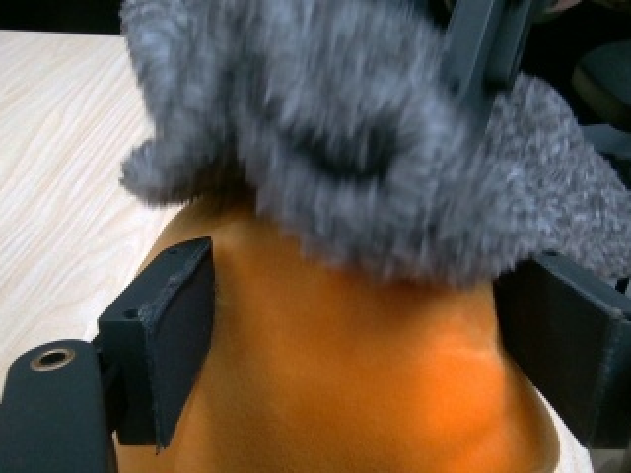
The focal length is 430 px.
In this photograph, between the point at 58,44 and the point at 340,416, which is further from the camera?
the point at 58,44

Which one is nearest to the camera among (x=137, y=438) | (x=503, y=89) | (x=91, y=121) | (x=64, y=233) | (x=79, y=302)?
(x=137, y=438)

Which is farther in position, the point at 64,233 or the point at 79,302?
the point at 64,233

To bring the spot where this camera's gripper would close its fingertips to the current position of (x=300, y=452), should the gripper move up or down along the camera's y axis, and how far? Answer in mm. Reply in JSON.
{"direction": "down", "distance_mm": 32}

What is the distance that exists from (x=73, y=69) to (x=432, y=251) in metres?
0.452

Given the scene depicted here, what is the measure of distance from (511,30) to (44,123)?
36.3 cm

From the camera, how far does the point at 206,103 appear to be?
0.285 ft

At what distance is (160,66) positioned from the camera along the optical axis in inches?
3.66

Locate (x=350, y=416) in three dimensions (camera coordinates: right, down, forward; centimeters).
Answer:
(0.6, 3.3, 7.7)

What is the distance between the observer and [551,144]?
115mm

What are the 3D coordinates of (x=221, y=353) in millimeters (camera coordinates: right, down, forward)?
(-19, 23, 85)

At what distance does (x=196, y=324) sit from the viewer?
8.0cm

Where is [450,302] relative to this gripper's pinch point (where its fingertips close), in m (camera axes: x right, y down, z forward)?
(0.015, 0.005, -0.034)

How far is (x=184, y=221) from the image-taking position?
0.097 meters

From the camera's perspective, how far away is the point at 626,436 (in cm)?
6.9

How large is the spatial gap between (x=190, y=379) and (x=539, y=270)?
68mm

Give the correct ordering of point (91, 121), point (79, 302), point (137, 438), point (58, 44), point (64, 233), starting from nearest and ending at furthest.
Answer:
point (137, 438) < point (79, 302) < point (64, 233) < point (91, 121) < point (58, 44)

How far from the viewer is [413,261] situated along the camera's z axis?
69 mm

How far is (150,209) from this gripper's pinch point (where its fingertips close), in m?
0.195

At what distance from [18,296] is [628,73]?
0.385 metres

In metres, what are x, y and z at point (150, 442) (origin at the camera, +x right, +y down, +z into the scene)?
(-0.027, 0.034, 0.070)

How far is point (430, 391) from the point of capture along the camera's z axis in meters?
0.076

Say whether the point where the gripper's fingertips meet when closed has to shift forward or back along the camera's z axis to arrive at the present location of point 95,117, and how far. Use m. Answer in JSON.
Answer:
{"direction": "forward", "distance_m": 0.235}

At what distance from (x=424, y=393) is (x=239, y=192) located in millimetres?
57

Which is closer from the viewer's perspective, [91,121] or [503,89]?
[503,89]

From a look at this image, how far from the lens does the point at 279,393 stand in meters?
0.080
